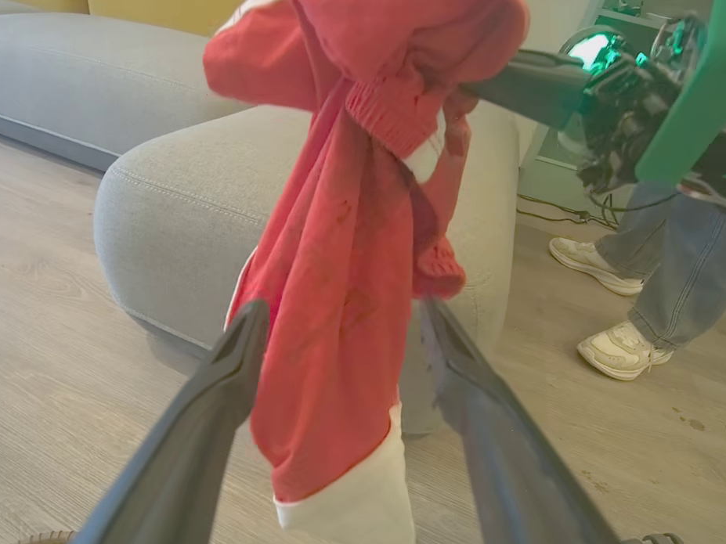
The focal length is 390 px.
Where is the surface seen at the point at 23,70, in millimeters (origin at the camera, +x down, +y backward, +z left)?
(-547, -964, 921)

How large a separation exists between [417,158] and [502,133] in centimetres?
87.9

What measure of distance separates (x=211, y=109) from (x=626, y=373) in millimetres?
1086

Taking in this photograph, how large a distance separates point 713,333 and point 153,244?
4.614 feet

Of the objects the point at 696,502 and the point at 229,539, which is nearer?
the point at 229,539

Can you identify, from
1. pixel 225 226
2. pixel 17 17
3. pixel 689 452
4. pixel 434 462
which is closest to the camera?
pixel 225 226

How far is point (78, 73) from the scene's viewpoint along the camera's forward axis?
90.7cm

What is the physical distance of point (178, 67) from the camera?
900mm

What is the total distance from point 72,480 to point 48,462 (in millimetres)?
48

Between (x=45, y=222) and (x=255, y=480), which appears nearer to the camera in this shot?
(x=255, y=480)

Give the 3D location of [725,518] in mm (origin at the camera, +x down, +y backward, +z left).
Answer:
(417, -626, -611)

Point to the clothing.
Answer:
[342, 307]

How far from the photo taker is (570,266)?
1.204 meters

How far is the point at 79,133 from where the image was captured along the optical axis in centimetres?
99.4

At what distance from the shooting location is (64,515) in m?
0.451

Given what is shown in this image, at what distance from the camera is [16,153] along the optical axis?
3.674ft

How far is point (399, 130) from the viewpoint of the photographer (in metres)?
0.151

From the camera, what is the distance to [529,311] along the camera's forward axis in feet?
3.264
